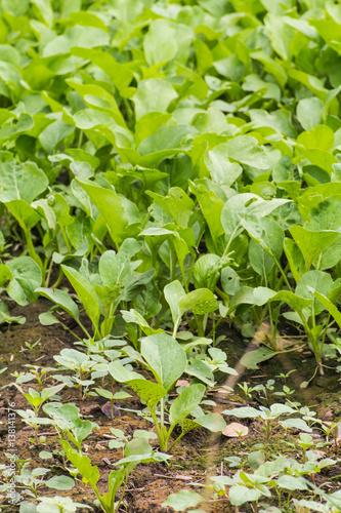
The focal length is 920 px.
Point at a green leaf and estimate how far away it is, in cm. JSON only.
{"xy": [108, 208], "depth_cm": 106.8}
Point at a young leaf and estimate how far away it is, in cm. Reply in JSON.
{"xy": [185, 403], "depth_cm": 89.7}
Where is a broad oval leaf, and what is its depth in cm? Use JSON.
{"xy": [164, 358], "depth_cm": 90.6}
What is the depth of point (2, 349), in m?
1.065
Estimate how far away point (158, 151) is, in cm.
116.4
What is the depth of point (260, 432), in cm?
94.1
